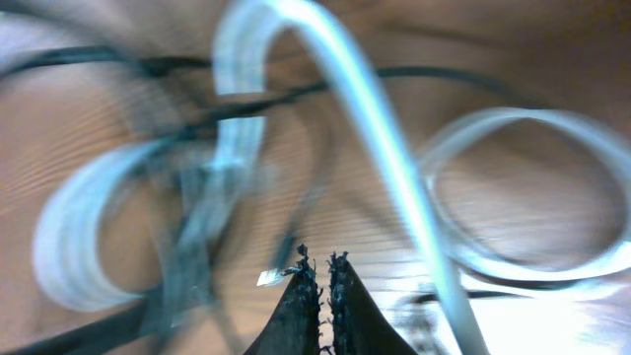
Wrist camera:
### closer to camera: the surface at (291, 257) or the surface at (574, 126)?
surface at (574, 126)

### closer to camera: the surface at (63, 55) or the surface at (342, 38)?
surface at (342, 38)

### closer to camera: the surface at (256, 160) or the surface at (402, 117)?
surface at (402, 117)

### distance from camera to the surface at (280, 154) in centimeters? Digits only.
24.9

